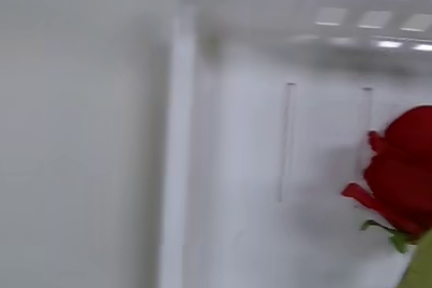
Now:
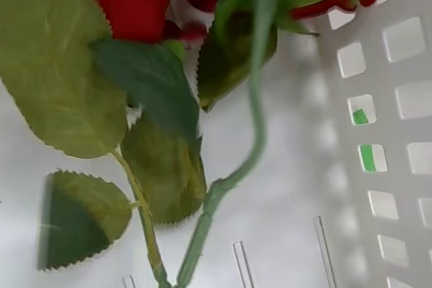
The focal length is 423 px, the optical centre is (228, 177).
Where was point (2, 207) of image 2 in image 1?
[274, 283]
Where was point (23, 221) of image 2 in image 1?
out of view
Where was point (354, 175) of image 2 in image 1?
out of view
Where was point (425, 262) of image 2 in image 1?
out of view
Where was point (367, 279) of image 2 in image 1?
out of view
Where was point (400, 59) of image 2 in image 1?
out of view
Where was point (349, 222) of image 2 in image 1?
out of view
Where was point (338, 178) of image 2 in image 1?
out of view
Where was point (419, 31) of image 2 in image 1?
out of view
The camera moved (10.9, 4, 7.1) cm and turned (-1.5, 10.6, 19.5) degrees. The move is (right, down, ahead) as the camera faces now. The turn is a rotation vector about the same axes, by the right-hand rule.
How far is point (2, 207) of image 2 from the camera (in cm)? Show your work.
In image 1: (274, 283)
Lens distortion: small
Without the rotation = (274, 283) rotated by (1.5, -10.6, -19.5) degrees = (227, 263)
Parallax in x = 227 - 2 = 225 px
Pixels from centre = 227 - 228 = -1 px
Depth = (focal length * move right - pixels from centre * move ahead) / parallax = (423 * 10.9 - (-1) * 7.1) / 225 = (4610.7 - (-7.1)) / 225 = 4617.8 / 225 = 20.5 cm
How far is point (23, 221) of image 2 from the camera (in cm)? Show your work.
In image 1: out of view, so can't triangulate
Depth by eye: about 20.5 cm
